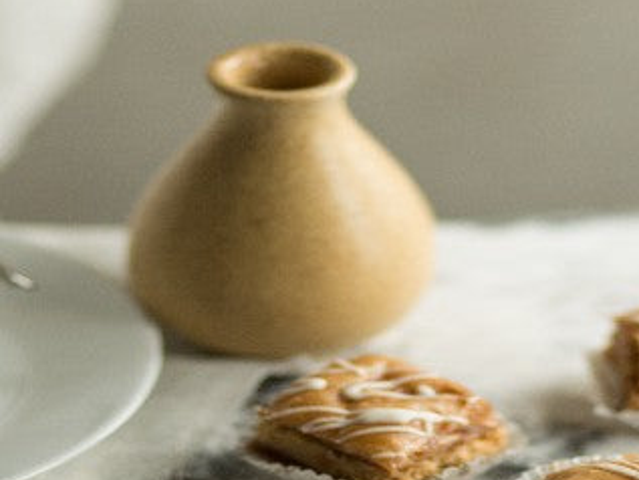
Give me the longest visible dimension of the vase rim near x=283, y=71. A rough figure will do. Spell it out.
four centimetres
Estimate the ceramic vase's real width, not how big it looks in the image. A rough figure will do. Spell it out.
eight centimetres
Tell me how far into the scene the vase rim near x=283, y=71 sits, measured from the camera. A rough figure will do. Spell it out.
sixty-three centimetres
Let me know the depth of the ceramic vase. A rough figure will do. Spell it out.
sixty-two centimetres
